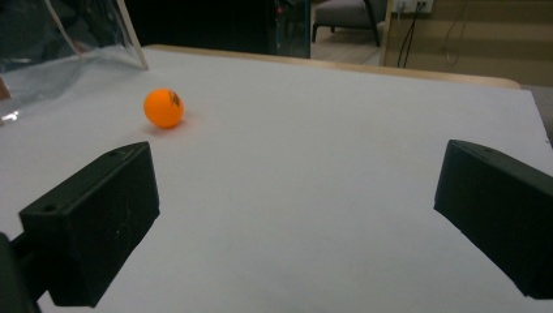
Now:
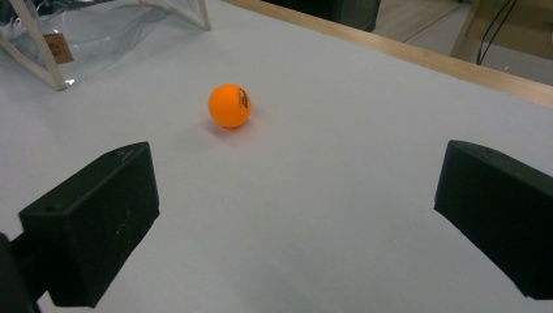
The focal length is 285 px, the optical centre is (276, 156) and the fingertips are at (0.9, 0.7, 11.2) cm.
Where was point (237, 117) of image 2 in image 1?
[171, 116]
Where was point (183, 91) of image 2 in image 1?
[122, 111]
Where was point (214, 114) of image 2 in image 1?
[149, 115]
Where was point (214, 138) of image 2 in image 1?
[151, 137]
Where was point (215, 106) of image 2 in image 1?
[149, 108]
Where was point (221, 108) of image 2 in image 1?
[154, 109]
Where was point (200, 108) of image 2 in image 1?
[138, 120]
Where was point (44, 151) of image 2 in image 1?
out of view
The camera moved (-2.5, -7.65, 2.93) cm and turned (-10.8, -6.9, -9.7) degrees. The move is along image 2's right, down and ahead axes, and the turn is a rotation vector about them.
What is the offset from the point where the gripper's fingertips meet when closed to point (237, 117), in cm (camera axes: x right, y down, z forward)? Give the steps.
Match in image 1: (171, 116)
Lens distortion: small
Corrected for the turn = (171, 116) rotated by (10.8, 6.9, 9.7) degrees = (217, 47)
Shift in y = 47 - 117 = -70 px
Pixels from centre = 47 - 156 = -109 px
Depth = (focal length * move down - pixels from centre * move ahead) / shift = (285 * (-7.65) - (-109) * 2.93) / (-70) = (-2180.25 - (-319.37)) / (-70) = -1860.88 / (-70) = 26.6 cm
Right of the camera = (x - centre x) * depth / focal length = (237 - 276) * 26.6 / 285 = -3.6 cm
Down from the camera = (y - centre y) * depth / focal length = (117 - 156) * 26.6 / 285 = -3.6 cm
From the fingertips = (right, down, depth) - fingertips = (-3.6, -3.6, 26.6) - (0.9, 0.7, 11.2) = (-4.5, -4.3, 15.4) cm
Between the fingers? no
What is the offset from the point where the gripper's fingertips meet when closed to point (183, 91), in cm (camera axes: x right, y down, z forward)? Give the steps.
Match in image 1: (122, 111)
Lens distortion: small
Corrected for the turn = (122, 111) rotated by (10.8, 6.9, 9.7) degrees = (171, 35)
Shift in y = 35 - 91 = -56 px
Pixels from centre = 35 - 156 = -121 px
Depth = (focal length * move down - pixels from centre * move ahead) / shift = (285 * (-7.65) - (-121) * 2.93) / (-56) = (-2180.25 - (-354.53)) / (-56) = -1825.72 / (-56) = 32.6 cm
Right of the camera = (x - centre x) * depth / focal length = (183 - 276) * 32.6 / 285 = -10.6 cm
Down from the camera = (y - centre y) * depth / focal length = (91 - 156) * 32.6 / 285 = -7.4 cm
From the fingertips = (right, down, depth) - fingertips = (-10.6, -7.4, 32.6) - (0.9, 0.7, 11.2) = (-11.5, -8.1, 21.4) cm
Between the fingers? no
